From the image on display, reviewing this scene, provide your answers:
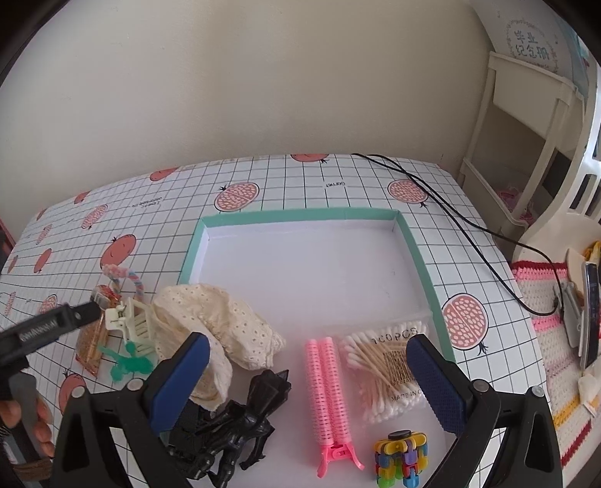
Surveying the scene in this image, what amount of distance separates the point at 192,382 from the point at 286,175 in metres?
0.323

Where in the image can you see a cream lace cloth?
(224, 332)

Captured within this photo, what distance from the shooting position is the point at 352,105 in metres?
0.382

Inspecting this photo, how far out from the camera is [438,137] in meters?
0.405

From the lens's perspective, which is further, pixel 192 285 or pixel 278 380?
pixel 192 285

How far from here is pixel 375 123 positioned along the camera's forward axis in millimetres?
405

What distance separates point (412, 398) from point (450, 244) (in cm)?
20.7

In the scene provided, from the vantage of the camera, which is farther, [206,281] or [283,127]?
[283,127]

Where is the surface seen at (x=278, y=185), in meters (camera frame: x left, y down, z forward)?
(0.032, -0.085, 0.340)

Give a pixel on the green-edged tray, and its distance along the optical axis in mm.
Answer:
(425, 278), 196 mm

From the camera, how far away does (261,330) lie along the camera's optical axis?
148 millimetres

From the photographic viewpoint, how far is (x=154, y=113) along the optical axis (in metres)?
0.368

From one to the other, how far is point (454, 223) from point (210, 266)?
31.7 centimetres

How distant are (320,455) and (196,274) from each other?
20.1cm

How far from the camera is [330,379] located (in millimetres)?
142

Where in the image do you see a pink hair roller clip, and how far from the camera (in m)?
(329, 394), 0.136 m

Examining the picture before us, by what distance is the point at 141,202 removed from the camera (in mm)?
342

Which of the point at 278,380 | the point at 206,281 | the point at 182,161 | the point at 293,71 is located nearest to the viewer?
the point at 278,380

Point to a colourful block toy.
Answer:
(399,465)

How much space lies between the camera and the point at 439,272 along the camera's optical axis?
9.03 inches

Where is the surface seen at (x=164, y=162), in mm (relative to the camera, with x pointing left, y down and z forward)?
(303, -187, 448)
